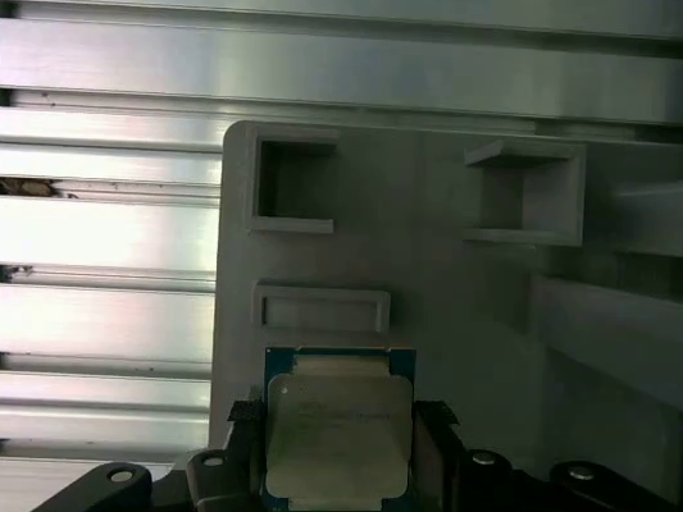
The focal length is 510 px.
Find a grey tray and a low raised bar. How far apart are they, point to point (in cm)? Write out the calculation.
Grey tray: at (450, 310), depth ≈ 22.6 cm
Low raised bar: at (322, 310), depth ≈ 21.2 cm
Offset across the image ≈ 5.8 cm
Depth offset = 22.6 − 21.2 = 1.4 cm
Total distance = √(offset across the image² + depth offset²) = √(5.8² + 1.4²) = 6.0 cm
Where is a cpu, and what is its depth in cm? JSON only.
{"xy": [337, 437], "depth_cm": 14.2}
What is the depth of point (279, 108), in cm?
22.9
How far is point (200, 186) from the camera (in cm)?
22.8
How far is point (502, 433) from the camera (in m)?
0.227
